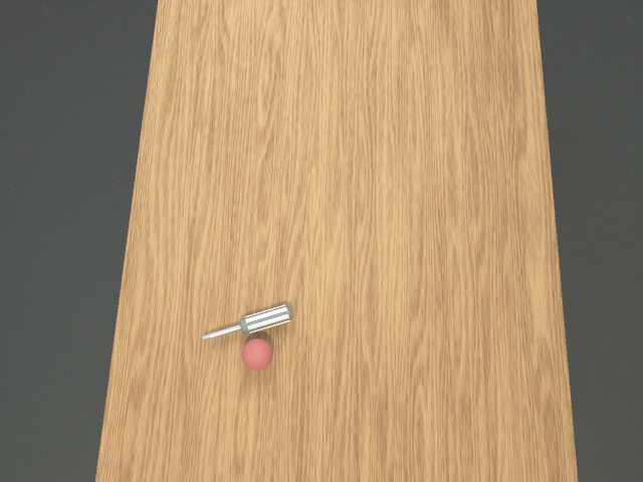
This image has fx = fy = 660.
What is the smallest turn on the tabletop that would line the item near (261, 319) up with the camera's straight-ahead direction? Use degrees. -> 75
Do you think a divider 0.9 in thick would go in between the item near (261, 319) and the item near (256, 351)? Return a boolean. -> False
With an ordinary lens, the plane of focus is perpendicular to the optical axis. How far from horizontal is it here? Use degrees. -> 19
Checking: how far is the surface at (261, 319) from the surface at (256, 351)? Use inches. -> 2.1
